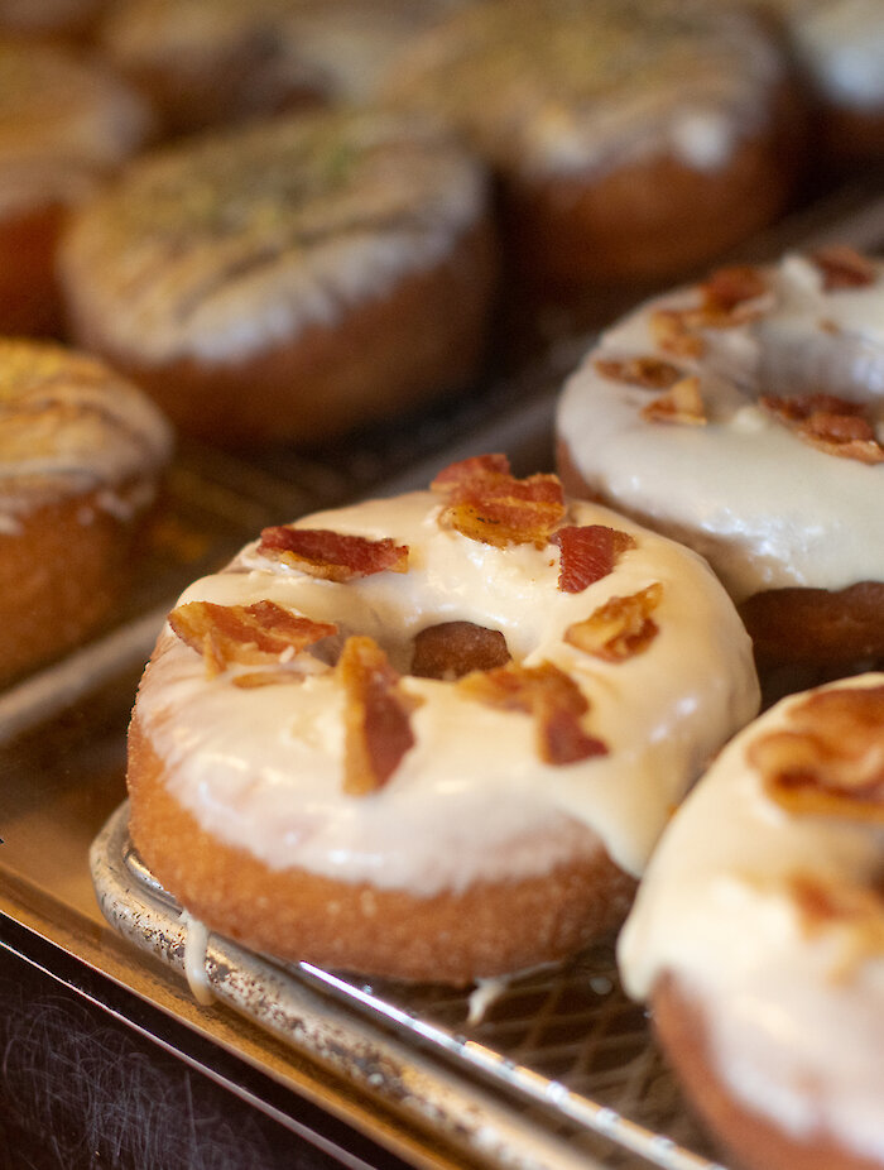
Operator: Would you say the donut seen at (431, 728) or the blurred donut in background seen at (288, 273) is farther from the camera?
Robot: I think the blurred donut in background.
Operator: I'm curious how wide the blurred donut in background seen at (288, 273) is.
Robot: Around 10cm, I'd say.
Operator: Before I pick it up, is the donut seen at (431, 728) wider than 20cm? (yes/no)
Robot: No.
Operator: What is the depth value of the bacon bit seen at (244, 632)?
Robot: Close to 26cm.
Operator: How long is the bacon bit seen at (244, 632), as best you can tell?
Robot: Estimated 2cm.
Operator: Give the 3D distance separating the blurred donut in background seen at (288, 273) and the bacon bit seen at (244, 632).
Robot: Estimated: 16cm.
